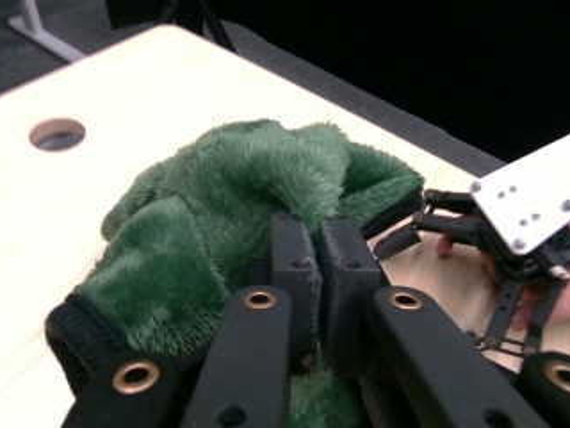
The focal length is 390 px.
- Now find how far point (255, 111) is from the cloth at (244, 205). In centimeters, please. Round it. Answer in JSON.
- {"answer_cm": 36}
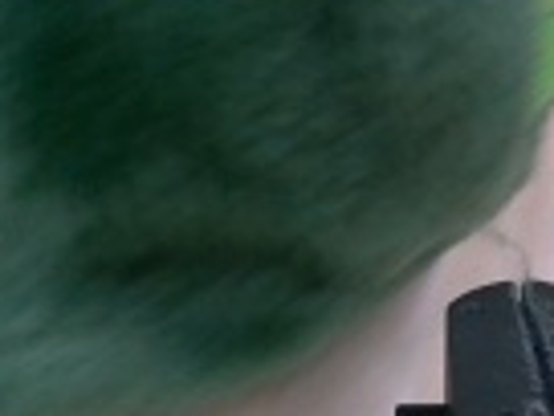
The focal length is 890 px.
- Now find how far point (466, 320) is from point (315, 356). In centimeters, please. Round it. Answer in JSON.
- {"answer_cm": 5}
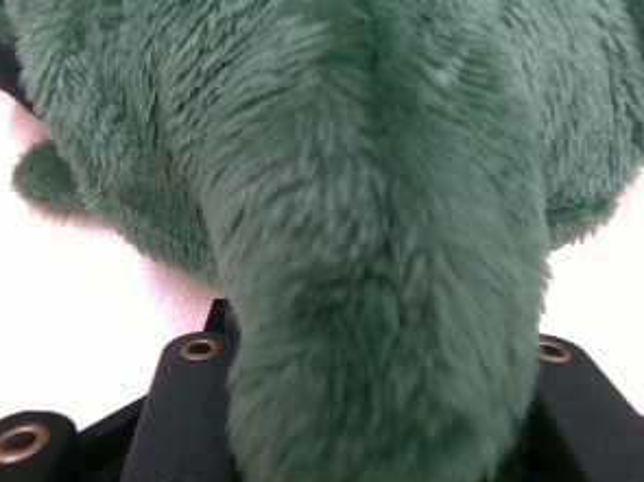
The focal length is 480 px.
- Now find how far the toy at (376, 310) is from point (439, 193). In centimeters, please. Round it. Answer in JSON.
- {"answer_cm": 2}
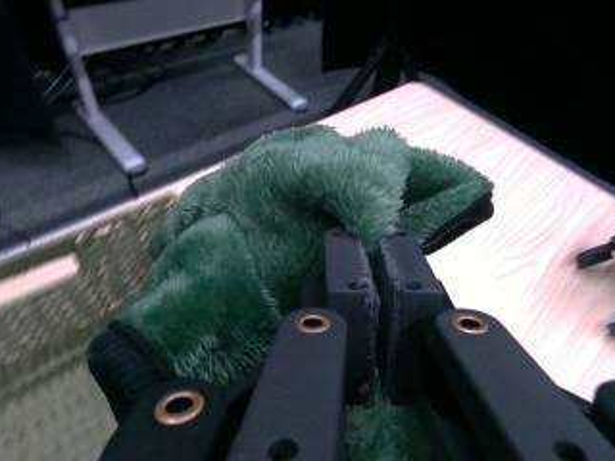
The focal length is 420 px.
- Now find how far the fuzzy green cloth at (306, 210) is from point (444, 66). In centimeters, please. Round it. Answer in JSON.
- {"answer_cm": 176}
